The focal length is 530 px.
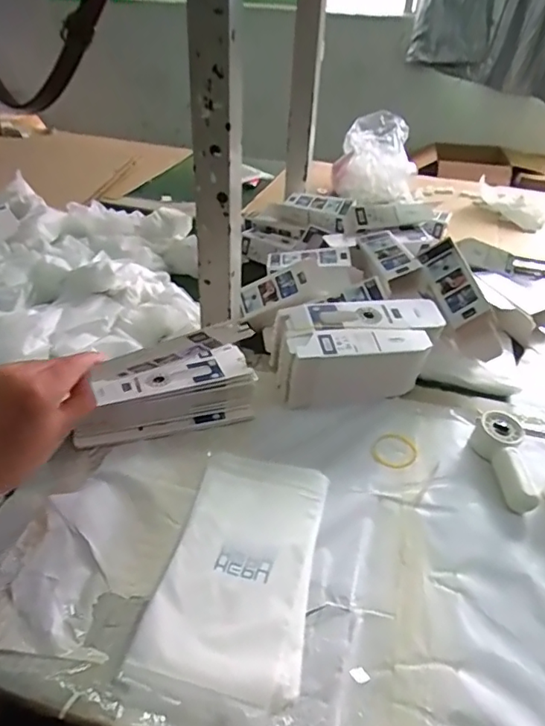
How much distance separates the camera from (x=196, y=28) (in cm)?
48.1

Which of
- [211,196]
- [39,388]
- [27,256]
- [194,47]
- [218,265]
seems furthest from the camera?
[27,256]

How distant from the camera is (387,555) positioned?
477 millimetres

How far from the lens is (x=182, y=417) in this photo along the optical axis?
0.587 m

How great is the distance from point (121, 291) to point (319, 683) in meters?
0.514

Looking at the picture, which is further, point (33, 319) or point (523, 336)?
point (523, 336)

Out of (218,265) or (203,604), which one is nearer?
(203,604)

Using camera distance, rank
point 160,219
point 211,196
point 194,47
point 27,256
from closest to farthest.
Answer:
point 194,47 < point 211,196 < point 27,256 < point 160,219

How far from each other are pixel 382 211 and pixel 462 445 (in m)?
0.419

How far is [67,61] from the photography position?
470 mm

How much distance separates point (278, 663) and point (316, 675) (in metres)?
0.030

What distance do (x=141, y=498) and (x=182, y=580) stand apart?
3.91 inches

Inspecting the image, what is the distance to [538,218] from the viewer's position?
1.090m

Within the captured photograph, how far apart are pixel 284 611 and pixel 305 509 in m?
0.102

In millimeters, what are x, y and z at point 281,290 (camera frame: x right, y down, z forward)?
(13, -98, 723)

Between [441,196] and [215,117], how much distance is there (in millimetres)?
863

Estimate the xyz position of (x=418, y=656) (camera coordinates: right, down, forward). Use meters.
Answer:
(0.113, 0.228, 0.413)

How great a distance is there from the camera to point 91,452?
558 mm

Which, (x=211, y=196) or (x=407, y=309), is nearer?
(x=211, y=196)

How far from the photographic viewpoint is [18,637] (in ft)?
1.346

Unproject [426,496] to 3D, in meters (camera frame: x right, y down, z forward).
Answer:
(0.153, 0.133, 0.529)

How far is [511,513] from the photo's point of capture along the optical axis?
51.8 cm

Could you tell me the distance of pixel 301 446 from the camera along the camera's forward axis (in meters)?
0.574
